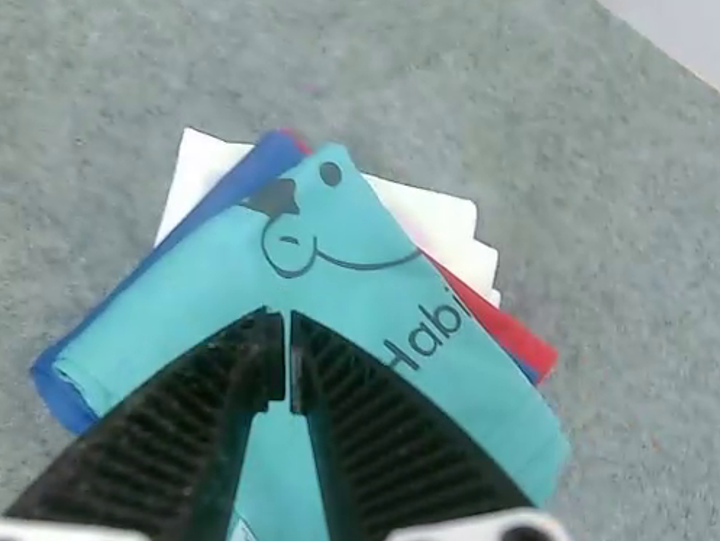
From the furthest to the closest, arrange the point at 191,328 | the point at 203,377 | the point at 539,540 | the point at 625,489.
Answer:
the point at 625,489 > the point at 191,328 > the point at 203,377 > the point at 539,540

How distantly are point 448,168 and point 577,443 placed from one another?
175 millimetres

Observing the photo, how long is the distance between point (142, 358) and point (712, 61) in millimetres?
698

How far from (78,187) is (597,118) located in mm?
301

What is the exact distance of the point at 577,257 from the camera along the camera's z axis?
397mm

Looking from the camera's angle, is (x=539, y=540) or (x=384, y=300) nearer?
(x=539, y=540)

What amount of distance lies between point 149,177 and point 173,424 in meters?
0.218

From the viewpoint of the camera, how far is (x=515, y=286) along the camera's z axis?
0.378 m

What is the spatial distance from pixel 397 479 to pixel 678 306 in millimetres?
389

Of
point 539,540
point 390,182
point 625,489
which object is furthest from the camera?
point 625,489

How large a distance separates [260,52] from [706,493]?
380 mm

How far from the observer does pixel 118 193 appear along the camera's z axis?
0.290m

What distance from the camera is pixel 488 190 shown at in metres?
0.374

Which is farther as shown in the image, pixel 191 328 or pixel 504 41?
pixel 504 41

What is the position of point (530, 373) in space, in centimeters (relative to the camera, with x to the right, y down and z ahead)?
(8.0, 4.8, 31.6)

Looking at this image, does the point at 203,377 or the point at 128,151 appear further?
the point at 128,151

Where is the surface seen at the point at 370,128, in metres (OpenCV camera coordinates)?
(0.005, -0.075, 0.344)

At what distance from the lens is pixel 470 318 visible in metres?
0.286

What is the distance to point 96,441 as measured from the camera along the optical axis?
9.4cm

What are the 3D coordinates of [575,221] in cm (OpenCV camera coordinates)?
(12.8, -2.9, 39.8)

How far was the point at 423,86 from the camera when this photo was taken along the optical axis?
359mm

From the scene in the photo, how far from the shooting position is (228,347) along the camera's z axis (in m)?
0.122

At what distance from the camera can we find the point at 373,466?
0.095m
